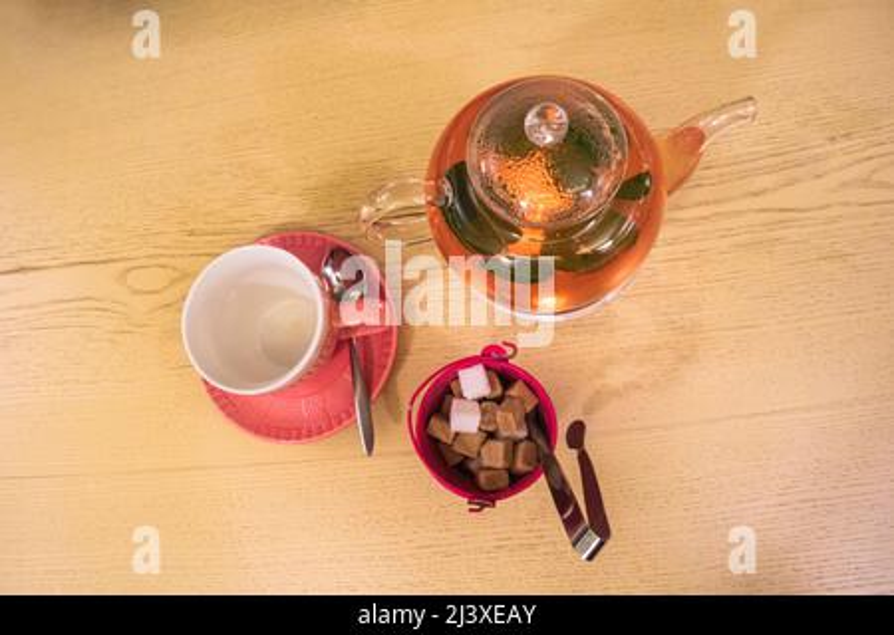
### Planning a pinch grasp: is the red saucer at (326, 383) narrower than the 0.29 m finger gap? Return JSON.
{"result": true}

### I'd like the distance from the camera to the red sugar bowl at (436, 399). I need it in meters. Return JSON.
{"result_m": 0.625}

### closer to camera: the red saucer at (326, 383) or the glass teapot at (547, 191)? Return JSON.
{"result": "glass teapot"}

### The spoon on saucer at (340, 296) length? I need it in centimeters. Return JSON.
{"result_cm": 14.2}

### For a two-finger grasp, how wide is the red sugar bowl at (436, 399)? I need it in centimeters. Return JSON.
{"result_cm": 9.7}

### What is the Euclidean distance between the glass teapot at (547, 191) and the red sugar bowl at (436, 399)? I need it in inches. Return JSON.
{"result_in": 7.0}

